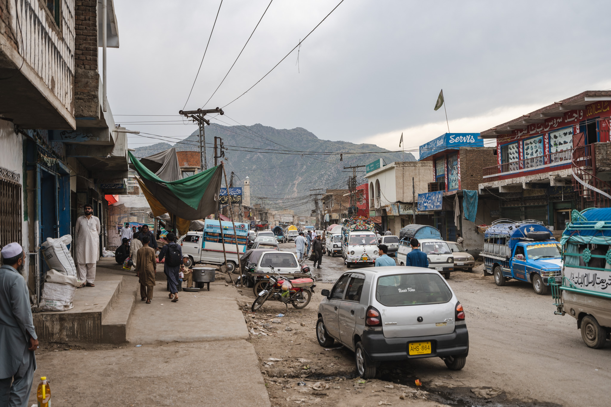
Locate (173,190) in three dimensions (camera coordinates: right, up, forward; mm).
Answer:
(-3801, 370, 13445)

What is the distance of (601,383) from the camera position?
5.93 m

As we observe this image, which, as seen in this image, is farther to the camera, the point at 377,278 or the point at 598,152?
the point at 598,152

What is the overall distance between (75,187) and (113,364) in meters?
10.7

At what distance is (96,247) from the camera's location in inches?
416

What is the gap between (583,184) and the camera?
58.8ft

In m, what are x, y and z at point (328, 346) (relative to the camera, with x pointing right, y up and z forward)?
(0.41, -2.50, 8.14)

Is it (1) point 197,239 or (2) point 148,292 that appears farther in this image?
(1) point 197,239

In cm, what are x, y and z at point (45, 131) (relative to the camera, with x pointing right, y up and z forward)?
(-534, 147, 956)

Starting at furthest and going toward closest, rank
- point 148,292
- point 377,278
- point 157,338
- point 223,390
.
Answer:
point 148,292 → point 157,338 → point 377,278 → point 223,390

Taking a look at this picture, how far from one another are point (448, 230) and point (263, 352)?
95.4 ft

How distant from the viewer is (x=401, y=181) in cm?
4438

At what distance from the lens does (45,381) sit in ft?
13.2

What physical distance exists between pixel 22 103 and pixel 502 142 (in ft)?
86.1

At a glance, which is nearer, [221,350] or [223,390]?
[223,390]

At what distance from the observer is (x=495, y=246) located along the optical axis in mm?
17625

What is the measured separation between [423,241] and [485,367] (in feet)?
48.4

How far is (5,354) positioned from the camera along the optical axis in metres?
4.05

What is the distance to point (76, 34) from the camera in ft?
26.3

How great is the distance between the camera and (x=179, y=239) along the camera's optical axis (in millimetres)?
21891

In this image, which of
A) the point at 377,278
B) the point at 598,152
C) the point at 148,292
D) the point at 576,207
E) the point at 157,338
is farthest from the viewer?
the point at 576,207

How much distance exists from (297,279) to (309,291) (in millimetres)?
484

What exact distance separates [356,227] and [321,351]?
31.4 meters
